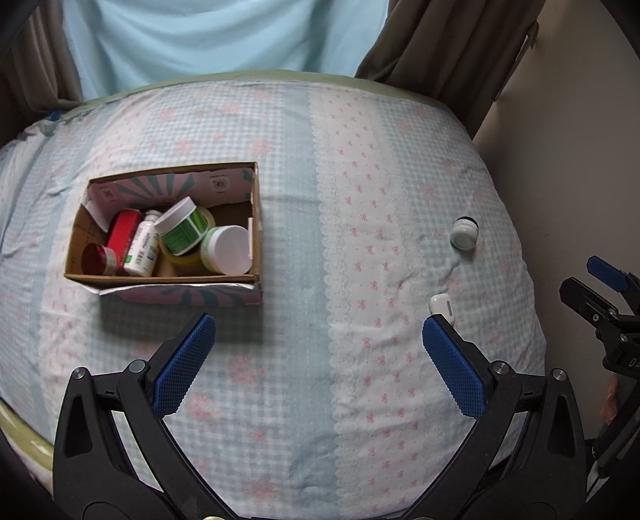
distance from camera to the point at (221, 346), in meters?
Approx. 0.307 metres
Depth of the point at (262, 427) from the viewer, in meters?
Approx. 0.263 metres
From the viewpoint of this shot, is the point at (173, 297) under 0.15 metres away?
No
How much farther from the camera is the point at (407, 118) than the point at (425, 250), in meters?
Approx. 0.150 metres
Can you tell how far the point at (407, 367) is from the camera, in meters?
Approx. 0.329 metres
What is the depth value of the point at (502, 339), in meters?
Approx. 0.358 metres
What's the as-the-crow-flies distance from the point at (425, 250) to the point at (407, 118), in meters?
Approx. 0.382 metres
